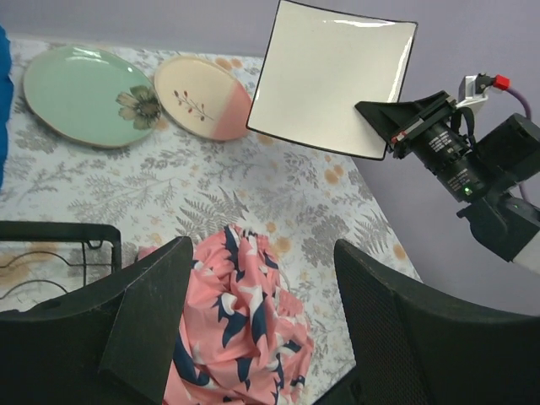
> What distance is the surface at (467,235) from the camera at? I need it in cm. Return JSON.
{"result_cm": 71.5}
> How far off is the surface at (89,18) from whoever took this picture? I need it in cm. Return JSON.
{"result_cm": 56.2}
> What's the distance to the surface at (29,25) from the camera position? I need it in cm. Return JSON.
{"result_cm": 52.9}
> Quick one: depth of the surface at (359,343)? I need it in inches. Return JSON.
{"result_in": 4.3}
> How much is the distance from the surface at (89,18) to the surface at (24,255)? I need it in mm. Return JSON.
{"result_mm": 417}
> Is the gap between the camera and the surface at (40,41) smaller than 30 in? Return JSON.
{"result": true}
